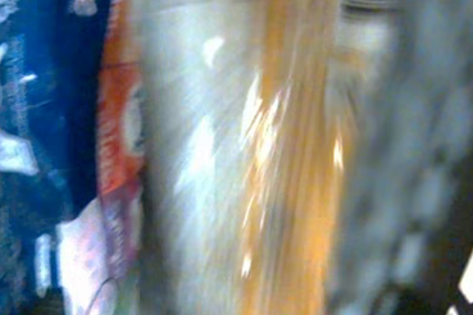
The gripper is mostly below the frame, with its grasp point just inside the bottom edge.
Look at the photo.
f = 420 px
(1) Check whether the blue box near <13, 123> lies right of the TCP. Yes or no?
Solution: No
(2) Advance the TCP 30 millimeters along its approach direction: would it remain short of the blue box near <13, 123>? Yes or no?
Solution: Yes
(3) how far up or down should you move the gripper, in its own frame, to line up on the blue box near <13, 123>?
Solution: 23 millimeters up
